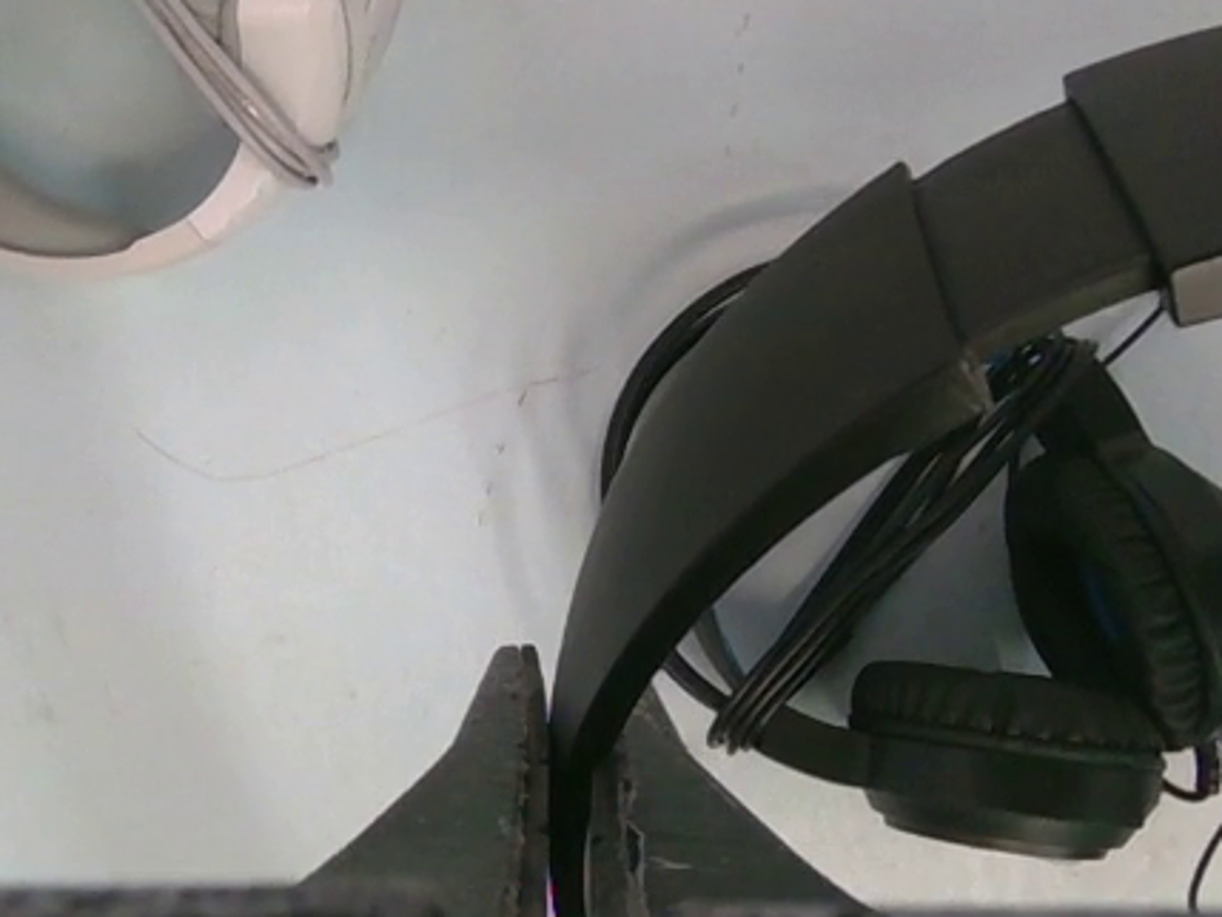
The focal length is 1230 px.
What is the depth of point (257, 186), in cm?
38.3
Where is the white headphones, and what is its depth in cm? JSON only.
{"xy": [272, 7], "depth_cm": 34.7}
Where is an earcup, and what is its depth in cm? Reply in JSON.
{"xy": [1018, 761], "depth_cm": 36.2}
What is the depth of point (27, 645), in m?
0.44
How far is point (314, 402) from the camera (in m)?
0.44
